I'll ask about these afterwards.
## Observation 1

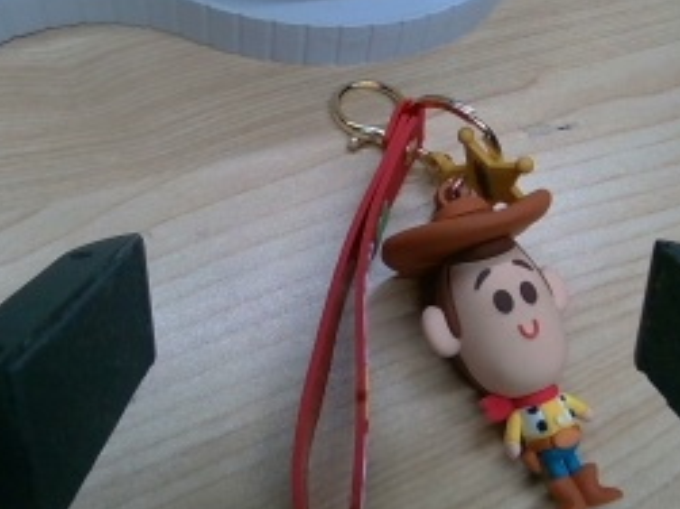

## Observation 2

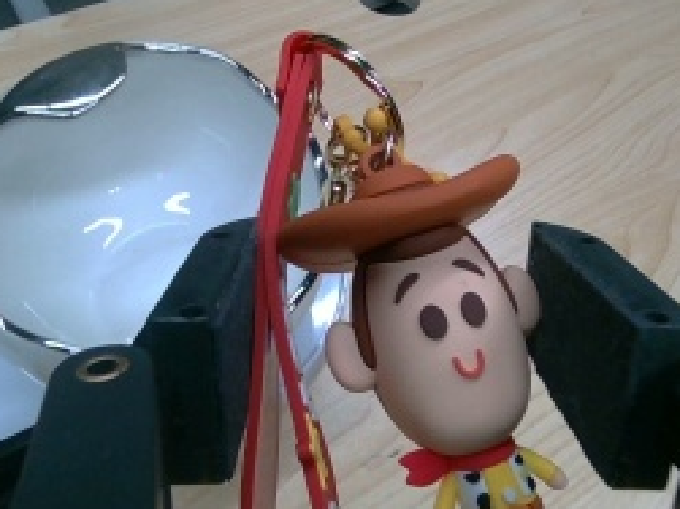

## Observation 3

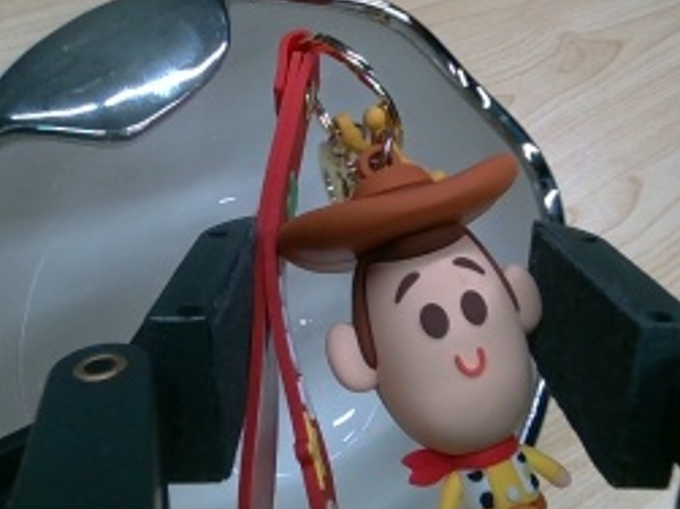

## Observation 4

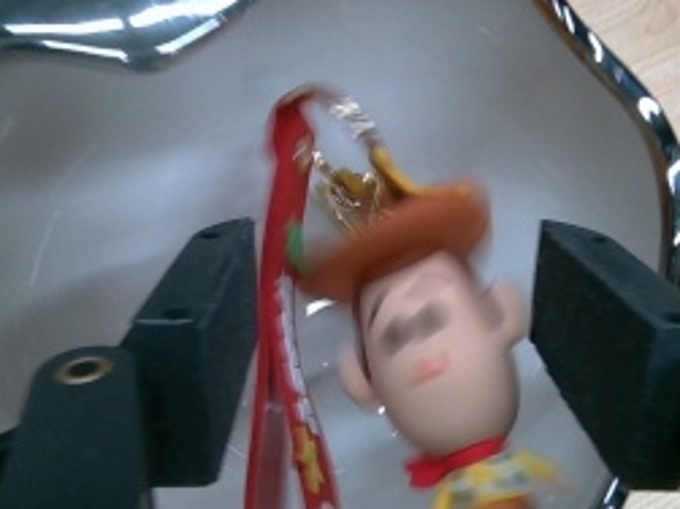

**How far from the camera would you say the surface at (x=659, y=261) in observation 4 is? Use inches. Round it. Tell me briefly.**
4 inches, roughly.

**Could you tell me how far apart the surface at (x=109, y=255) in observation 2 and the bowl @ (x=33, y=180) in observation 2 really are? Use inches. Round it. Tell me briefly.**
That's roughly 2 inches.

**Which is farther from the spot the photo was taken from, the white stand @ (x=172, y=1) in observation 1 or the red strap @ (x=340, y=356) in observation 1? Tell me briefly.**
The white stand, by depth.

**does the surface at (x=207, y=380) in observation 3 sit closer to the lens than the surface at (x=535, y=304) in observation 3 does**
yes

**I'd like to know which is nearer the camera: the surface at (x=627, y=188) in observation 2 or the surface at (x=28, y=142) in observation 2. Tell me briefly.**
That would be the surface at (x=28, y=142) in observation 2.

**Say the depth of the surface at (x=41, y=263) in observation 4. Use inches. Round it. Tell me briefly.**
5 inches.

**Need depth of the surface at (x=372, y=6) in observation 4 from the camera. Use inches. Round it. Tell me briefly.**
About 5 inches.

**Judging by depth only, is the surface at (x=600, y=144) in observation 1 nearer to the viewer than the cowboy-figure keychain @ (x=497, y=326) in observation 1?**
no

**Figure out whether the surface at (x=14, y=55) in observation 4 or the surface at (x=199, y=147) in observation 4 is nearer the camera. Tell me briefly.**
the surface at (x=14, y=55) in observation 4

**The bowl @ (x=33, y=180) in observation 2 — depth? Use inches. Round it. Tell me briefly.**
9 inches.

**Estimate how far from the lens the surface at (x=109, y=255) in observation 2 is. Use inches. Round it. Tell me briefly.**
The camera is 10 inches from the surface at (x=109, y=255) in observation 2.

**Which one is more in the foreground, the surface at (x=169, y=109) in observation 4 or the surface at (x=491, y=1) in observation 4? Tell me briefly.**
The surface at (x=491, y=1) in observation 4 sits closer.

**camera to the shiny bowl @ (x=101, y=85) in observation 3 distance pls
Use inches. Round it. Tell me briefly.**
About 4 inches from the camera.

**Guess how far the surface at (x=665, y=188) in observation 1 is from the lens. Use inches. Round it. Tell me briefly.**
Roughly 7 inches from the viewpoint.

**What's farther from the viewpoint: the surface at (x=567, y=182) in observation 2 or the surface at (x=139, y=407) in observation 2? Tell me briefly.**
That would be the surface at (x=567, y=182) in observation 2.

